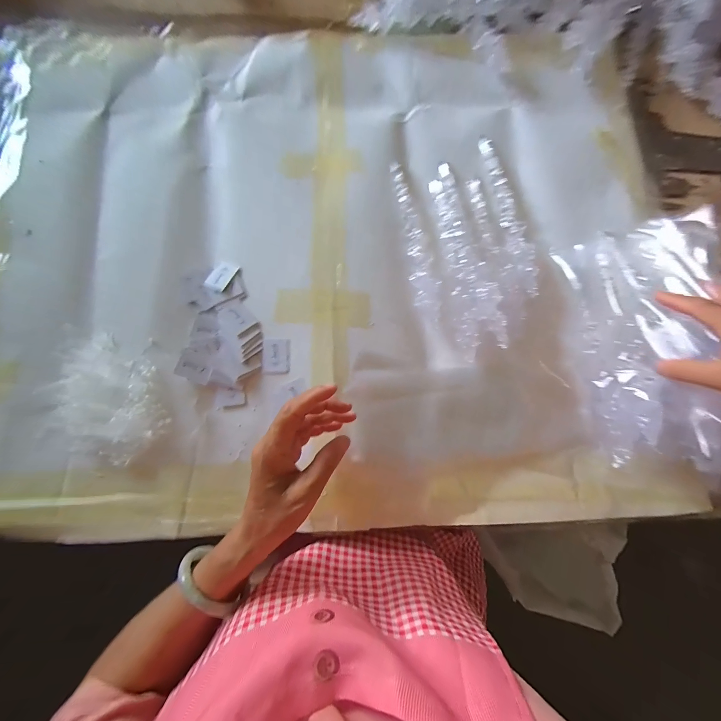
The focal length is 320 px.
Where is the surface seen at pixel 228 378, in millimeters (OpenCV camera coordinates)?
(-157, 22, 377)

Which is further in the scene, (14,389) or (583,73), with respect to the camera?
(583,73)

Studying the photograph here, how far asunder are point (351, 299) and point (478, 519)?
0.975 ft

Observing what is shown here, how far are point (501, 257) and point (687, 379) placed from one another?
0.221m

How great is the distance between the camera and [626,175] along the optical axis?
452mm

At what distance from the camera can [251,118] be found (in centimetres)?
46.2

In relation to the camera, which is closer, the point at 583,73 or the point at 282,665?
the point at 282,665

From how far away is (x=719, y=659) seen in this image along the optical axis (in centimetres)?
45.5

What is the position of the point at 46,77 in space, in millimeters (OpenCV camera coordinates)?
(-468, -422, 473)

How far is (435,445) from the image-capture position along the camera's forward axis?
1.234ft

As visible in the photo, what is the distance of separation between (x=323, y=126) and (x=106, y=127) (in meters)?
0.308

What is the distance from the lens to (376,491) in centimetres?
36.2

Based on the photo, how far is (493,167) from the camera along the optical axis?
44.2 centimetres

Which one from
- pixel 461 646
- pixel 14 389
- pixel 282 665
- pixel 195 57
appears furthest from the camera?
pixel 195 57

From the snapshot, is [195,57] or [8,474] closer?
[8,474]

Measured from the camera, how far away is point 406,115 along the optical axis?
47.7cm

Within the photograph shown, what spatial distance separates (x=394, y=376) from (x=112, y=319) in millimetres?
358

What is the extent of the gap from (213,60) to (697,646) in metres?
1.182

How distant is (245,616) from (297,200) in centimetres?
48.0

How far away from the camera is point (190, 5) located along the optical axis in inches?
21.65

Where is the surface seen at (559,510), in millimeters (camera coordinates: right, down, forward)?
(228, 172, 365)

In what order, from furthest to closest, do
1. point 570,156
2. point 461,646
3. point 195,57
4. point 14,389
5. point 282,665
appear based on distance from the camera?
1. point 195,57
2. point 570,156
3. point 14,389
4. point 461,646
5. point 282,665

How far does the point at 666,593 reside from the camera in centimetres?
52.5
